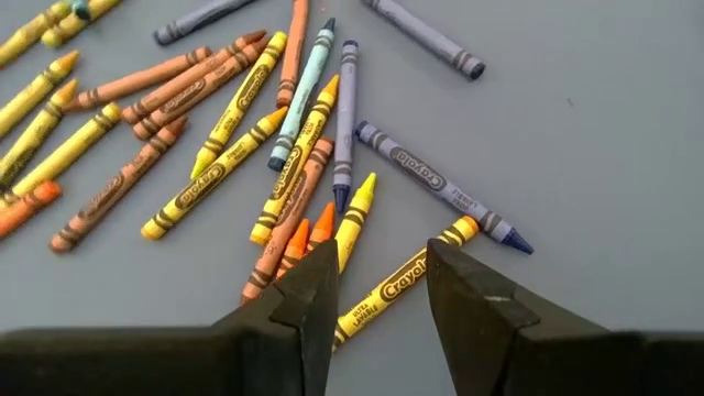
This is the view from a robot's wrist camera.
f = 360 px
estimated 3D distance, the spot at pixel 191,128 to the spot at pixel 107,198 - 5.4 cm.
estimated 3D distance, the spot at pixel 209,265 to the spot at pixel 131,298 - 4.0 cm.
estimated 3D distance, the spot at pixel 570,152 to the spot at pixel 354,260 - 10.4 cm.
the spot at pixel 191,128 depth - 19.1 cm.
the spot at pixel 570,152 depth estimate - 15.4 cm.
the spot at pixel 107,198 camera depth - 17.8 cm.
